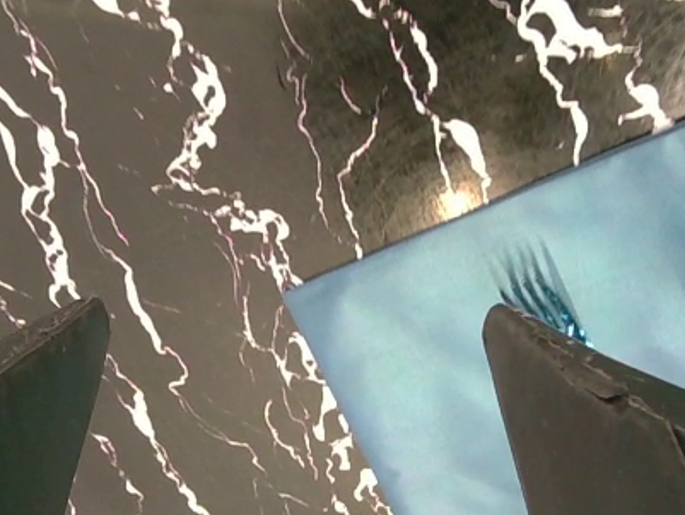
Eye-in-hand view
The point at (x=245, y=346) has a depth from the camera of thirty-five centimetres.
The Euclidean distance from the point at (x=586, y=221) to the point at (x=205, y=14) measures nineteen centimetres.
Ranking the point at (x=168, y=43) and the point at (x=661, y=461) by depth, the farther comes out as the point at (x=168, y=43).
